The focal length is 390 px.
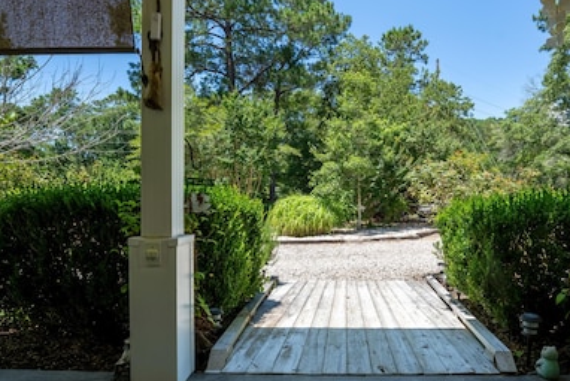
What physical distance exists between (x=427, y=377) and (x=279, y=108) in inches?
553

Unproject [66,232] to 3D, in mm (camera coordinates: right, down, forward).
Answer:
(-1552, 313, 3065)

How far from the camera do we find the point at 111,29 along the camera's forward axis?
250 cm

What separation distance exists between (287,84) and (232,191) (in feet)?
40.7

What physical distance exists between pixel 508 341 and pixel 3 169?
174 inches

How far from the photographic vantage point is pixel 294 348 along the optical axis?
9.62 ft

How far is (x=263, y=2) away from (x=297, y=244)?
9702 millimetres

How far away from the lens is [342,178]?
34.6 ft

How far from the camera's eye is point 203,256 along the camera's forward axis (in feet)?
10.2

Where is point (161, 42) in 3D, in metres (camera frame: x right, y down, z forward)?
(-0.71, -0.88, 2.53)

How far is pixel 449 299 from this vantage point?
3.87 m

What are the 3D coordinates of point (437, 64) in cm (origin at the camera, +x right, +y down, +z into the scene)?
(778, -627, 1922)

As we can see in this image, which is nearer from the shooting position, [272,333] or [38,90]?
[272,333]

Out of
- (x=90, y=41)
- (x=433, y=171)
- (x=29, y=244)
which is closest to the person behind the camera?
(x=90, y=41)

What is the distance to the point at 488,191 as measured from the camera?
715 centimetres

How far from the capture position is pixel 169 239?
8.00 feet

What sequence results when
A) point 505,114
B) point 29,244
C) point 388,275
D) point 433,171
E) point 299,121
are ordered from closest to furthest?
point 29,244, point 388,275, point 433,171, point 505,114, point 299,121

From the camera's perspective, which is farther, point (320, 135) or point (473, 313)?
point (320, 135)

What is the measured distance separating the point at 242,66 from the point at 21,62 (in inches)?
377

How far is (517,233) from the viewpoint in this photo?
274cm

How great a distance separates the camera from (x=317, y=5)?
46.3 ft

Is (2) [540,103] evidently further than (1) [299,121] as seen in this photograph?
No

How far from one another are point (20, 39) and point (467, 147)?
53.3 feet
